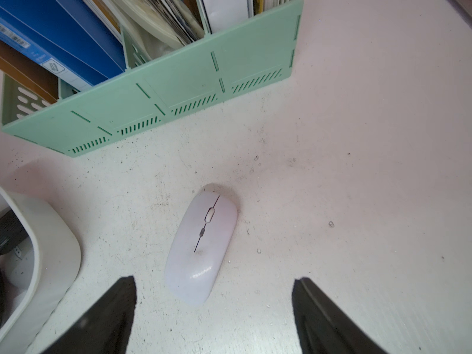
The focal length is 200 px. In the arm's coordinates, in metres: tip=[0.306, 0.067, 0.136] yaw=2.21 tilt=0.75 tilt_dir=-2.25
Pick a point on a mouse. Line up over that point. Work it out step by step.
Mouse: at (201, 242)
Where the gripper would land: (245, 258)
Error right in the picture ≈ -0.043 m
Error up in the picture ≈ 0.016 m
Picture right, in the arm's axes = (cos(yaw), sin(yaw)) = (cos(2.21), sin(2.21)) = (-0.597, 0.803)
Picture up, in the arm's axes = (-sin(yaw), cos(yaw)) = (-0.803, -0.597)
Move = error right * picture right + error up * picture up = -0.043 * (-0.597, 0.803) + 0.016 * (-0.803, -0.597) = (0.013, -0.044) m
New position = tip + move = (0.306, 0.067) + (0.013, -0.044) = (0.319, 0.023) m
Length of the move = sqrt(0.013^2 + (-0.044)^2) = 0.046 m
Lined up already (within 0.02 m)? 0.046 >= 0.02, so no
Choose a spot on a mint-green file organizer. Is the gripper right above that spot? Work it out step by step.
Mint-green file organizer: at (240, 59)
Where the gripper would land: (245, 258)
Error right in the picture ≈ 0.006 m (measured parallel to the ground, though from here the point appears left of the landing spot)
Error up in the picture ≈ 0.186 m
Picture right, in the arm's axes = (cos(yaw), sin(yaw)) = (cos(2.21), sin(2.21)) = (-0.597, 0.803)
Picture up, in the arm's axes = (-sin(yaw), cos(yaw)) = (-0.803, -0.597)
Move = error right * picture right + error up * picture up = 0.006 * (-0.597, 0.803) + 0.186 * (-0.803, -0.597) = (-0.153, -0.106) m
New position = tip + move = (0.306, 0.067) + (-0.153, -0.106) = (0.153, -0.039) m
Length of the move = sqrt((-0.153)^2 + (-0.106)^2) = 0.186 m
Lined up (within 0.02 m)? 0.186 >= 0.02, so no
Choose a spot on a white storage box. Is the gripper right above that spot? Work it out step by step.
White storage box: at (55, 244)
Where the gripper would land: (245, 258)
Error right in the picture ≈ -0.210 m
Error up in the picture ≈ 0.011 m
Picture right, in the arm's axes = (cos(yaw), sin(yaw)) = (cos(2.21), sin(2.21)) = (-0.597, 0.803)
Picture up, in the arm's axes = (-sin(yaw), cos(yaw)) = (-0.803, -0.597)
Move = error right * picture right + error up * picture up = -0.210 * (-0.597, 0.803) + 0.011 * (-0.803, -0.597) = (0.117, -0.175) m
New position = tip + move = (0.306, 0.067) + (0.117, -0.175) = (0.423, -0.108) m
Length of the move = sqrt(0.117^2 + (-0.175)^2) = 0.211 m
Lined up (within 0.02 m)? 0.211 >= 0.02, so no
